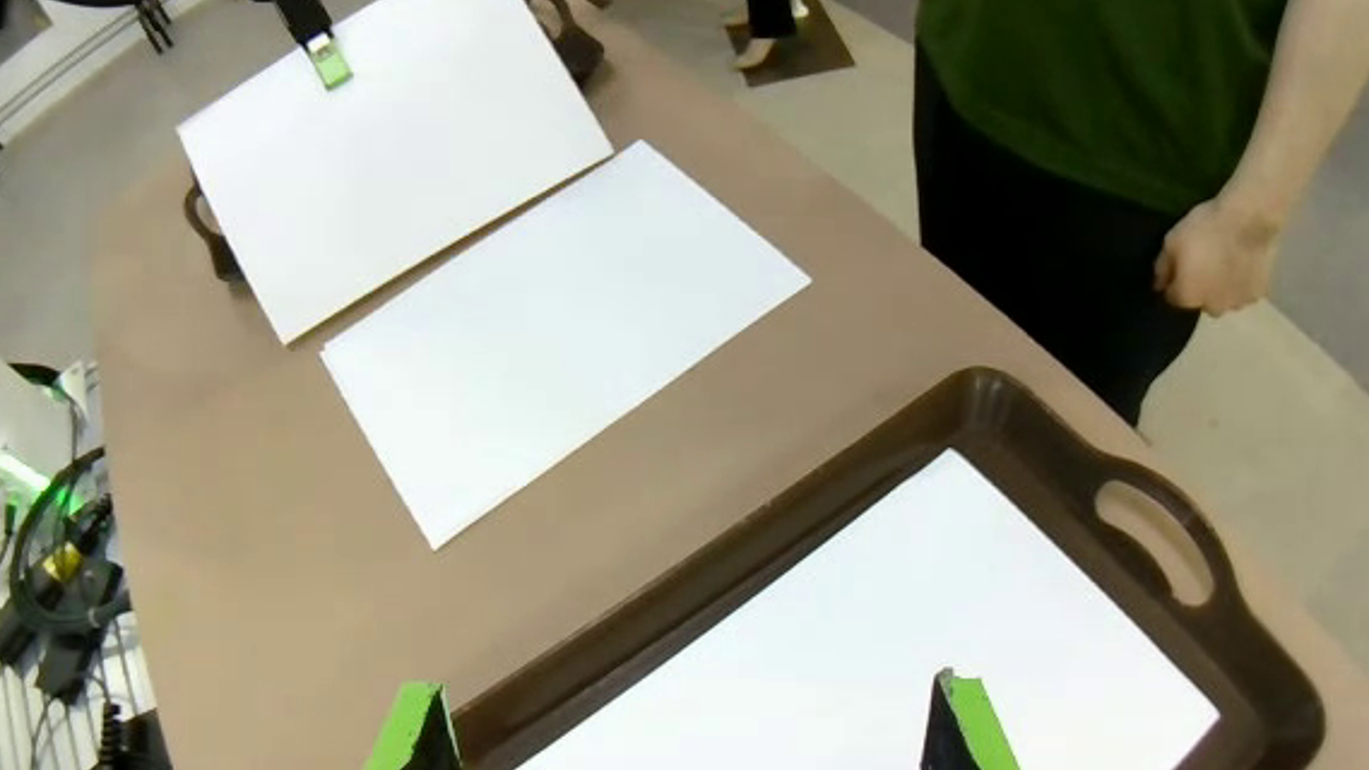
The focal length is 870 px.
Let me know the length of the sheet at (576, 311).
29.5 centimeters
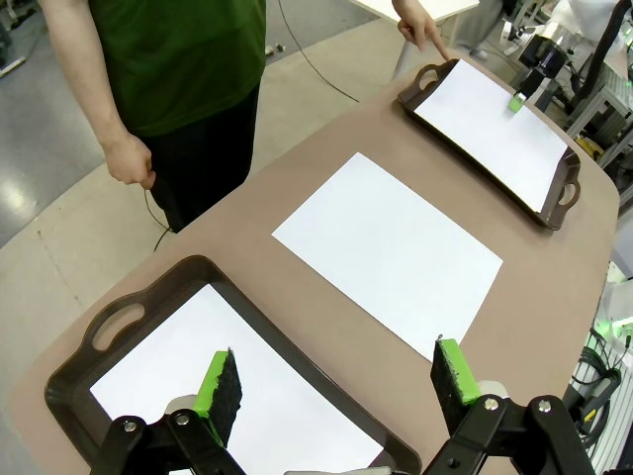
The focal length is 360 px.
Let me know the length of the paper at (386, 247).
29.6 centimeters
